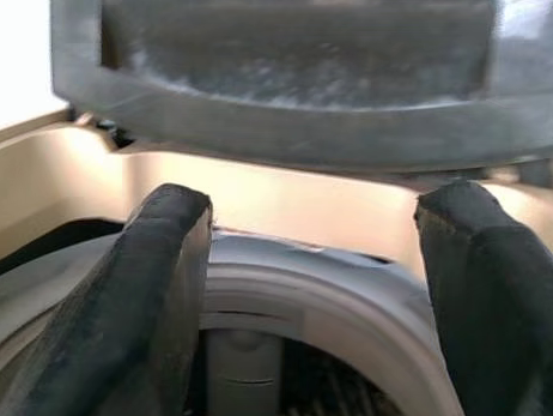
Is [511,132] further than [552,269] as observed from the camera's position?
Yes

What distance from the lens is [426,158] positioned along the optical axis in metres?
0.37

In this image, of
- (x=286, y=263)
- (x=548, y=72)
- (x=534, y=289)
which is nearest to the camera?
(x=534, y=289)

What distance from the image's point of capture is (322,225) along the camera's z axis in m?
0.43

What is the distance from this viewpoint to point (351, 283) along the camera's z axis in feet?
1.47

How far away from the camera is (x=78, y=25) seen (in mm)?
430

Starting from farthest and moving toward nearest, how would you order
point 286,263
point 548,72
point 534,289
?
point 286,263
point 548,72
point 534,289

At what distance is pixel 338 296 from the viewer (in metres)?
0.45

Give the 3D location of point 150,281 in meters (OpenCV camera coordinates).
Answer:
(-0.017, 0.010, 0.066)

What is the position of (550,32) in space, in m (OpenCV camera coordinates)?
(0.189, -0.121, 0.325)

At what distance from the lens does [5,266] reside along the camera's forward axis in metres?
0.43

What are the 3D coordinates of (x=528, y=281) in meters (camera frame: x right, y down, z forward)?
(0.034, 0.010, 0.066)

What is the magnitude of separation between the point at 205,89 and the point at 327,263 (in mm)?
196

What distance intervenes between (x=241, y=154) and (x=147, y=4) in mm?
155

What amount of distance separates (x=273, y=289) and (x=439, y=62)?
0.816 ft

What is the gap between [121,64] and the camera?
436mm

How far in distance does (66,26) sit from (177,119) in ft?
0.45

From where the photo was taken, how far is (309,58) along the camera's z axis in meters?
0.39

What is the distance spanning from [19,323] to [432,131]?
37.0cm

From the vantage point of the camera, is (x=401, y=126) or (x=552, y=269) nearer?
(x=552, y=269)

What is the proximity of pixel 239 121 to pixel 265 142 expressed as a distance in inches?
1.11

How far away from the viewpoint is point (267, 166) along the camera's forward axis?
1.383 ft

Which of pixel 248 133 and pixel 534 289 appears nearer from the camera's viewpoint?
pixel 534 289
